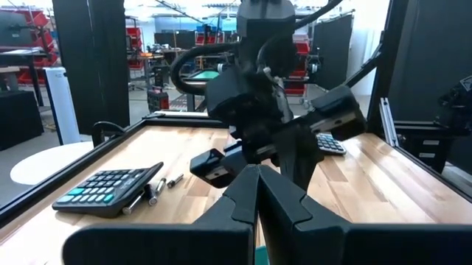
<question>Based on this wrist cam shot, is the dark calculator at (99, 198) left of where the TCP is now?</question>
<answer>yes</answer>
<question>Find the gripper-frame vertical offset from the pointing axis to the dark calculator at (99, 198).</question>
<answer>down by 160 millimeters</answer>
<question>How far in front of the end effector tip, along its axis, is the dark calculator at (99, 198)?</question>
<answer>approximately 211 millimeters</answer>
